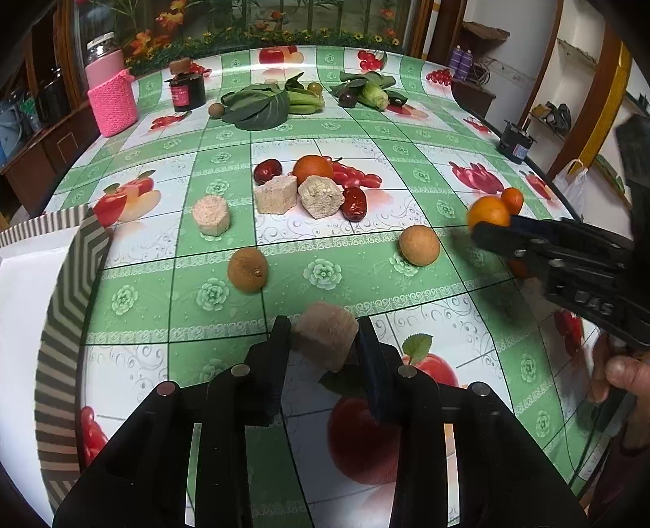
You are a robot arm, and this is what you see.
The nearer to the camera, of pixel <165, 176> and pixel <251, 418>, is pixel <251, 418>.
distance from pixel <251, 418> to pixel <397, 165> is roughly 25.0 centimetres
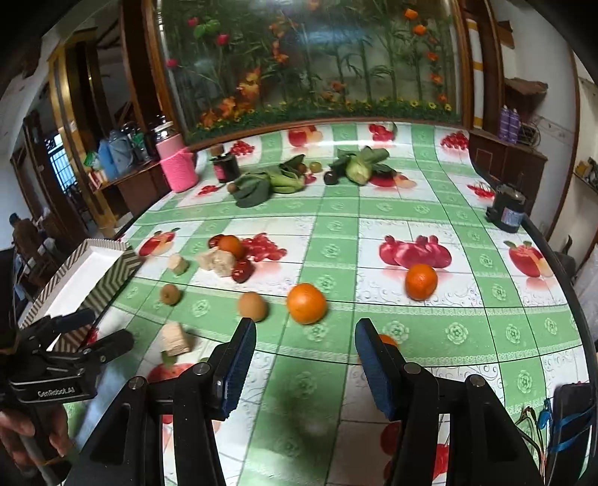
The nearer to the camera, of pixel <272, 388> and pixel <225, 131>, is pixel <272, 388>.
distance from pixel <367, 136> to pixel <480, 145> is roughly 104.8 centimetres
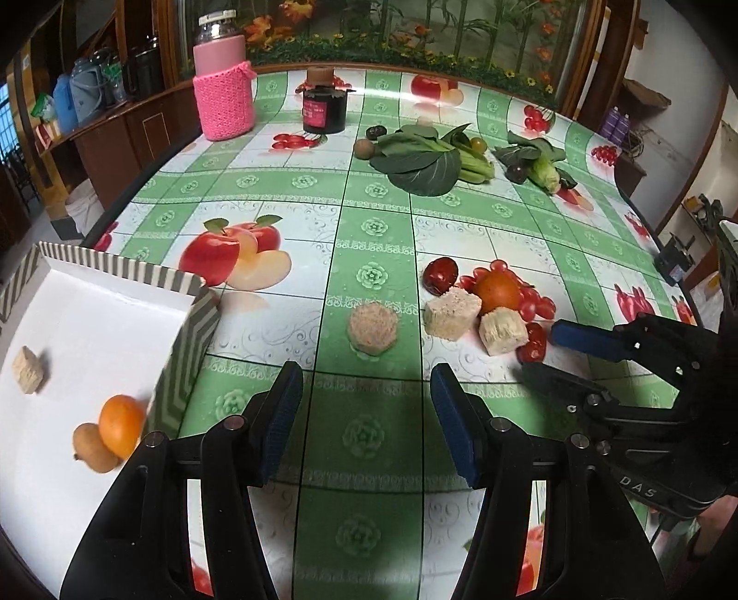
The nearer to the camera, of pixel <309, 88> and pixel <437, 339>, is pixel <437, 339>.
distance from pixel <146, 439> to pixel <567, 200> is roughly 46.6 centimetres
